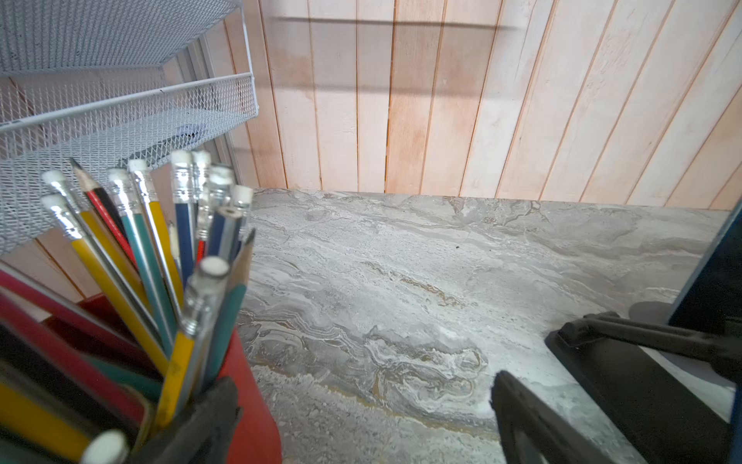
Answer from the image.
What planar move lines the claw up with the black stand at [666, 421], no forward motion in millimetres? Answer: right by 218 millimeters, down by 104 millimeters
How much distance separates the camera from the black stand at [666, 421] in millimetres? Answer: 186 millimeters
